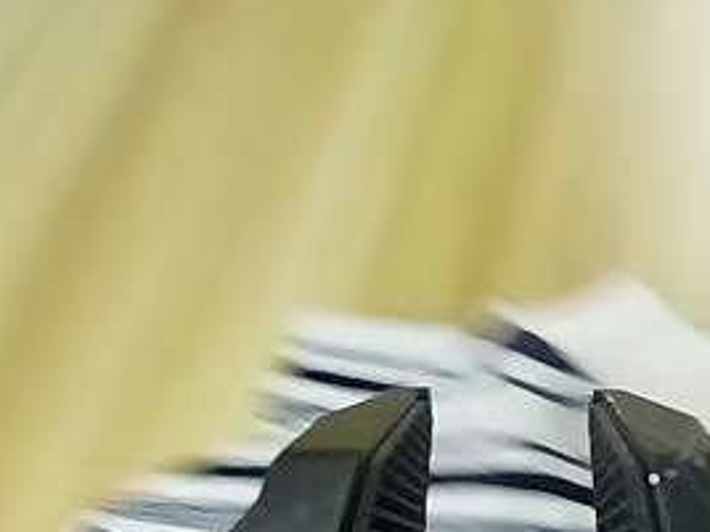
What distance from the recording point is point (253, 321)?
0.26 metres

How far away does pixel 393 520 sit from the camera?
7.3 cm

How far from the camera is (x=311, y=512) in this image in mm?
68

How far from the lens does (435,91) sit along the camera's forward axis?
0.28 metres

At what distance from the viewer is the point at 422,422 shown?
8.8cm

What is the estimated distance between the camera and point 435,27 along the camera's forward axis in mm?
302

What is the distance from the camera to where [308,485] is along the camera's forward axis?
71 mm
